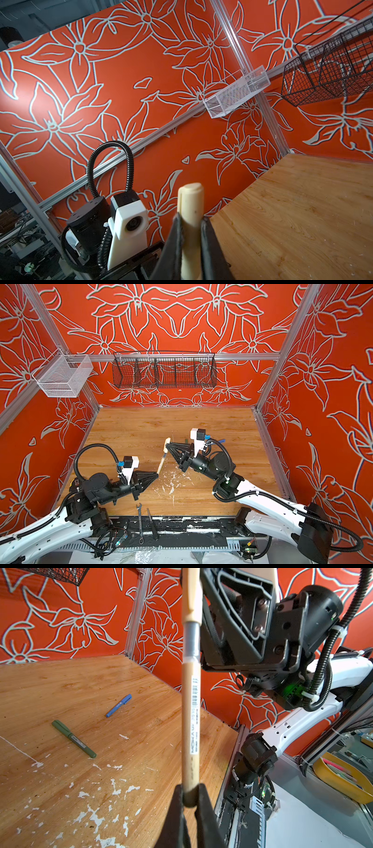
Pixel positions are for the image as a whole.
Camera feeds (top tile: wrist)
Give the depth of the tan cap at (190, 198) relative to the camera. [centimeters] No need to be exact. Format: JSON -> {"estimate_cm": 9}
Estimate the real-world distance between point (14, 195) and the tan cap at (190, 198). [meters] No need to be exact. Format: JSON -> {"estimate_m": 0.92}
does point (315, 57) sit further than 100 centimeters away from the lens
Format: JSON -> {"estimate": false}
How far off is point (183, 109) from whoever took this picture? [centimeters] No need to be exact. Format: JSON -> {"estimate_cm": 72}
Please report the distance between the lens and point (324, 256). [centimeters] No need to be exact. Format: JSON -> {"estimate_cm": 36}
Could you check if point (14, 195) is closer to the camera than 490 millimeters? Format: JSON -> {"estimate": false}
